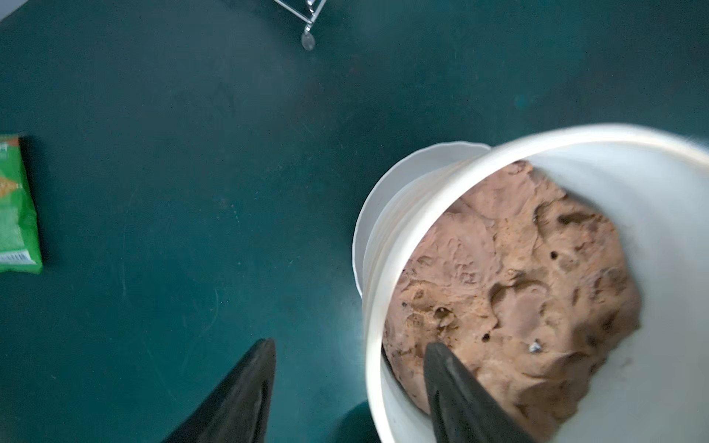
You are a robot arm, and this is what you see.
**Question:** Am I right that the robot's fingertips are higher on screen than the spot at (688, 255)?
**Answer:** No.

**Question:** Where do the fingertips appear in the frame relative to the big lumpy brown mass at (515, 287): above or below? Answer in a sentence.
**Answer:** In the frame, the fingertips are below the big lumpy brown mass at (515, 287).

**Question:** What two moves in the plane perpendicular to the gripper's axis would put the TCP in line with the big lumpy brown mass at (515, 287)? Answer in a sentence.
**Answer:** To line the gripper up with the big lumpy brown mass at (515, 287) in its own frame, it should move 0.109 metres right and 0.026 metres down.

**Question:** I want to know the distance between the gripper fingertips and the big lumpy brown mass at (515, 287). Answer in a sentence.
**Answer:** From the end effector fingertips to the big lumpy brown mass at (515, 287) it is 0.129 metres.

